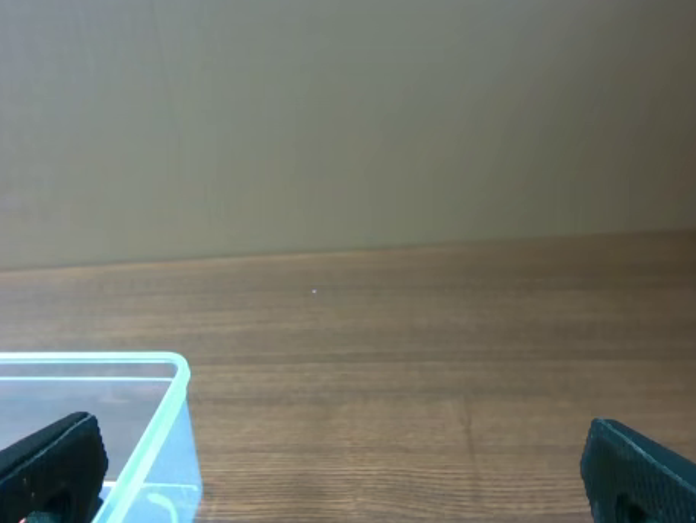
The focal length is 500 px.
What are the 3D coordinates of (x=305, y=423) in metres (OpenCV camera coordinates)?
(-0.031, 0.119, 0.364)

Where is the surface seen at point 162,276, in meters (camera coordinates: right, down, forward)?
(-0.229, 0.019, 0.606)

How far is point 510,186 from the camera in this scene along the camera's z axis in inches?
23.48

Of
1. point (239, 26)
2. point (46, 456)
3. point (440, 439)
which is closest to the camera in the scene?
point (46, 456)

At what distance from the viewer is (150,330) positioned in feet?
1.62

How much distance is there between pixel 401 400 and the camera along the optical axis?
1.243 feet

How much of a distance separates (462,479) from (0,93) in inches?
24.52

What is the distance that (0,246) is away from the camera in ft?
2.10

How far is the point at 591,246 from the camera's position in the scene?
595 mm

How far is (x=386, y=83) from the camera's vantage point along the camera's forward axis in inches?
21.48

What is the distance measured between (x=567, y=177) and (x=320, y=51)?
32.3 cm

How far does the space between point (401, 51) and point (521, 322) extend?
310 millimetres

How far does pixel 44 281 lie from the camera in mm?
617

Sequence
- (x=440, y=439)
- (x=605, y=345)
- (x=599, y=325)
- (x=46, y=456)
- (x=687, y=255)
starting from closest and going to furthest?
1. (x=46, y=456)
2. (x=440, y=439)
3. (x=605, y=345)
4. (x=599, y=325)
5. (x=687, y=255)

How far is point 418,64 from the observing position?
53.6 centimetres

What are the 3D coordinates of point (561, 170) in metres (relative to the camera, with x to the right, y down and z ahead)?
(0.253, -0.108, 0.586)

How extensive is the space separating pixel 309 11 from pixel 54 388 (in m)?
0.43

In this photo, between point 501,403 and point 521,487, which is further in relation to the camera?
point 501,403

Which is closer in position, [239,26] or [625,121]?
[239,26]

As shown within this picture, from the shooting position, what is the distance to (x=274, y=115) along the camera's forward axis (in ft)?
1.84

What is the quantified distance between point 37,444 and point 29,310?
56.5cm

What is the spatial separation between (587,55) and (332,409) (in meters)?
0.46

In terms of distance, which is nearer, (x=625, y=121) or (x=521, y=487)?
(x=521, y=487)
